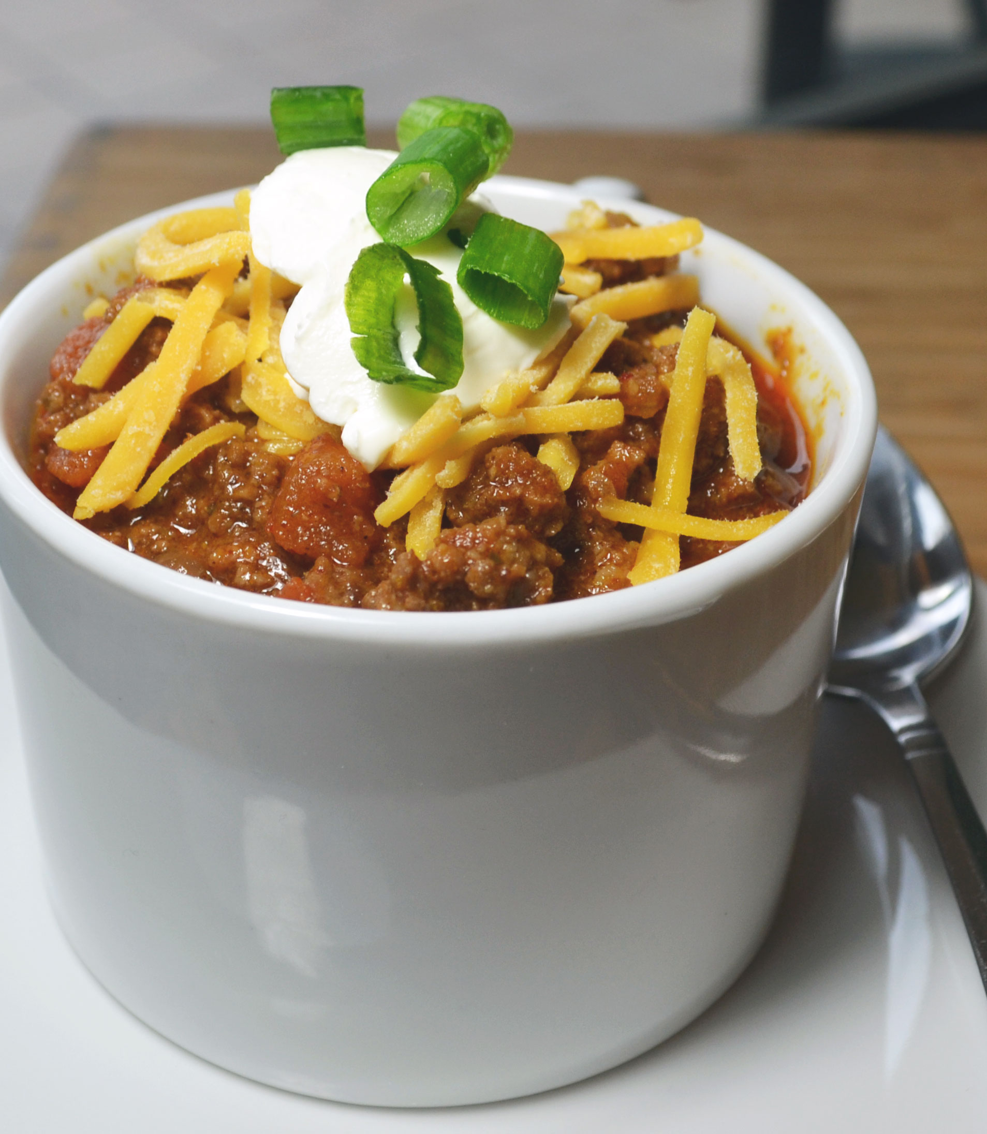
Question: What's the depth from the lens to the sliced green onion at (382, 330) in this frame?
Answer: I'd estimate 23.2 centimetres.

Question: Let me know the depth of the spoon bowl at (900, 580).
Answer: Close to 31.6 centimetres.

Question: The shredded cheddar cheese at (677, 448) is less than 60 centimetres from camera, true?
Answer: yes

